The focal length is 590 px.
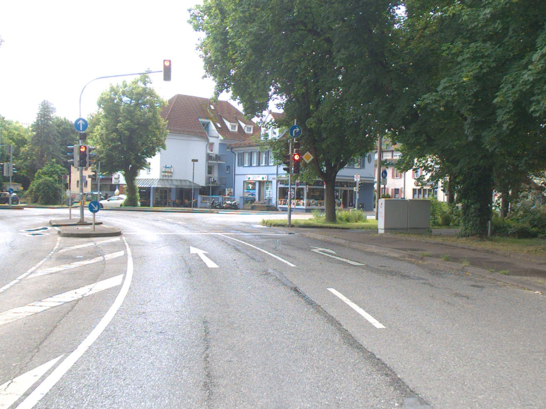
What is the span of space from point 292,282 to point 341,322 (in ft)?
10.3

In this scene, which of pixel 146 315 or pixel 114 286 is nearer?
pixel 146 315

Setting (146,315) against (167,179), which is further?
(167,179)

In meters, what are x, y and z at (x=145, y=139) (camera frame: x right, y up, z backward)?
(-10.90, 5.35, -50.46)

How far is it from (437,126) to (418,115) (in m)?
2.37

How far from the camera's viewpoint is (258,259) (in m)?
14.0

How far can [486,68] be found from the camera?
11.7 meters

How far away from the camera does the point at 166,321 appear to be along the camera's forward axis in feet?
23.6

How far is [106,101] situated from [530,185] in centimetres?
4132

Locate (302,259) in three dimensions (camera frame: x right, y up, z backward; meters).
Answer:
(0.70, -1.24, -13.87)

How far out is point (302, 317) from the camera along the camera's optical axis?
7468 mm

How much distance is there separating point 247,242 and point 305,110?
14.8m

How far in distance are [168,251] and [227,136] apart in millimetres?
63363

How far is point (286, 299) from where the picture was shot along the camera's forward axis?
874 centimetres

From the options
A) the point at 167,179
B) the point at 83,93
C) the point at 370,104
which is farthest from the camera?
the point at 167,179

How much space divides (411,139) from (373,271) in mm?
7609

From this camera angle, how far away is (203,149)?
75526 millimetres

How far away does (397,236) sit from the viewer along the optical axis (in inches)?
792

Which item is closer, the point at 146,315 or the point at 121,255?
the point at 146,315

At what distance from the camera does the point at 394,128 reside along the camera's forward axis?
19.5m

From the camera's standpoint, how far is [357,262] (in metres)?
13.3

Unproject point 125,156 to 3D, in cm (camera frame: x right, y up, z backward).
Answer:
(-1313, 412, -5262)

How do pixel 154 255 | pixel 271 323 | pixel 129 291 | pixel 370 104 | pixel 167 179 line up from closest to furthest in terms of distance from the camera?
1. pixel 271 323
2. pixel 129 291
3. pixel 154 255
4. pixel 370 104
5. pixel 167 179
